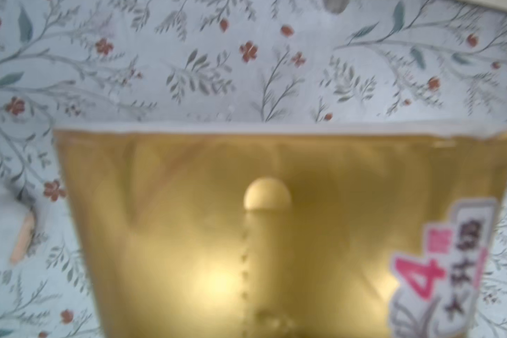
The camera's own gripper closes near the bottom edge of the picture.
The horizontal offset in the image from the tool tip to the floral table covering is 8.8cm to the left.
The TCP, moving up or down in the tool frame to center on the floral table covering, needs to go 9.9cm up.
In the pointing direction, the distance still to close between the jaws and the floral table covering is 17.7cm.
